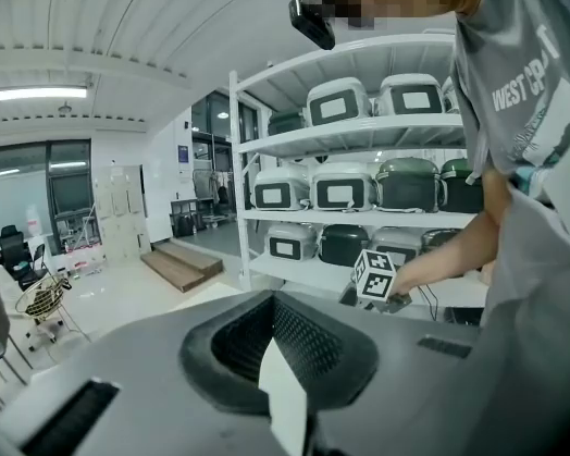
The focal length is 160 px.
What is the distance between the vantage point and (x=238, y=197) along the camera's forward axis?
3.304 ft

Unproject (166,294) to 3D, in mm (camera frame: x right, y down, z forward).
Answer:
(-1432, 852, 1679)

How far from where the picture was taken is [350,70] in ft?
2.30

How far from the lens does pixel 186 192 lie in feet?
12.20

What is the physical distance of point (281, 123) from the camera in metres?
0.95

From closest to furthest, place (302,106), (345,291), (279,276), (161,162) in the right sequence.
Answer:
(345,291) → (279,276) → (302,106) → (161,162)

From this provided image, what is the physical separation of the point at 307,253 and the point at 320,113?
32.88 inches

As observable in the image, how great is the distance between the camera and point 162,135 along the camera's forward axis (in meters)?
2.91

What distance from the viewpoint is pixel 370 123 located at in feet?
1.89

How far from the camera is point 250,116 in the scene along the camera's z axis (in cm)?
585.0

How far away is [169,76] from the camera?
133.6 centimetres

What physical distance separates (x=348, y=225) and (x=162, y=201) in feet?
11.88

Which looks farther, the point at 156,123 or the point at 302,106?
the point at 156,123

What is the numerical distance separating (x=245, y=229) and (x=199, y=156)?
14.840 feet

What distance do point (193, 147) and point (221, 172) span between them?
120.3 cm

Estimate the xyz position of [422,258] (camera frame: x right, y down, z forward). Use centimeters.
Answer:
(30.5, 7.2, 31.0)

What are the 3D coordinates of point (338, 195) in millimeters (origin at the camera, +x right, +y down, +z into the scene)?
(269, -160, 789)

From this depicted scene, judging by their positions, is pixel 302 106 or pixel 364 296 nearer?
pixel 364 296

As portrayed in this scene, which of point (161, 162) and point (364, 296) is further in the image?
point (161, 162)

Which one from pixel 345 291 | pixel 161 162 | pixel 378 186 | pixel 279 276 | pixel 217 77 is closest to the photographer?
pixel 345 291

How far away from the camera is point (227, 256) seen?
7.176ft

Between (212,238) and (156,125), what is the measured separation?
272.3cm

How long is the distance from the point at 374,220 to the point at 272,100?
1148mm
